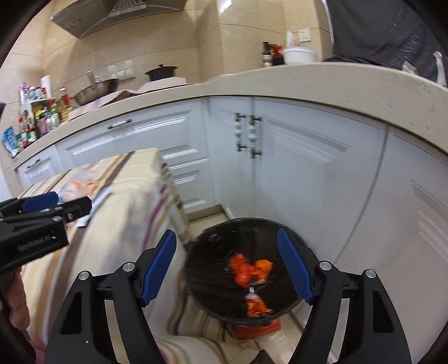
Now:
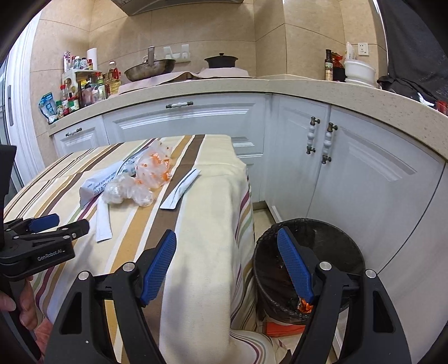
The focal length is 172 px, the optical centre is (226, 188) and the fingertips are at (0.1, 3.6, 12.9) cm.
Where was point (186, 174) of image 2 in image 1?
[100, 193]
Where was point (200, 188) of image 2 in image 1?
[107, 205]
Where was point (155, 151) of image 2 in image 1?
[79, 176]
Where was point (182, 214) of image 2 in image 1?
[89, 230]
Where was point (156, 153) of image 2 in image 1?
[77, 179]
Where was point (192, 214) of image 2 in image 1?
[95, 229]
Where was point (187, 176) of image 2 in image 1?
[100, 196]
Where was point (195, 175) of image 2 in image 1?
[106, 194]
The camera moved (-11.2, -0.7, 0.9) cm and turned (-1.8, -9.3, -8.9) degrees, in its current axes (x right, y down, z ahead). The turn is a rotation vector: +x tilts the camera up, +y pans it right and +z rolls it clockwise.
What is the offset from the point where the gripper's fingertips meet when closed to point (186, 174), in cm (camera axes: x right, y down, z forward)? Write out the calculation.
Same point in image 1: (100, 193)
Lens distortion: too large to triangulate
Depth by eye ≈ 25.6 cm
Right of the camera = (x - centre x) · depth / focal length = (186 - 226) · 25.6 / 172 = -6.0 cm
Down from the camera = (y - centre y) · depth / focal length = (174 - 188) · 25.6 / 172 = -2.1 cm
Offset = (right, down, depth) - fingertips = (-6.0, -2.1, 25.6) - (0.1, 3.6, 12.9) = (-6.1, -5.7, 12.7) cm
Is that point where the fingertips would close? no
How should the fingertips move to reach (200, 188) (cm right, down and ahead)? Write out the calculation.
Same point in image 1: (107, 205)
Lens distortion: too large to triangulate
Depth by eye ≈ 24.1 cm
Right of the camera = (x - centre x) · depth / focal length = (200 - 226) · 24.1 / 172 = -3.6 cm
Down from the camera = (y - centre y) · depth / focal length = (188 - 188) · 24.1 / 172 = 0.0 cm
Offset = (right, down, depth) - fingertips = (-3.6, 0.0, 24.1) - (0.1, 3.6, 12.9) = (-3.7, -3.6, 11.2) cm
Is that point where the fingertips would close? no
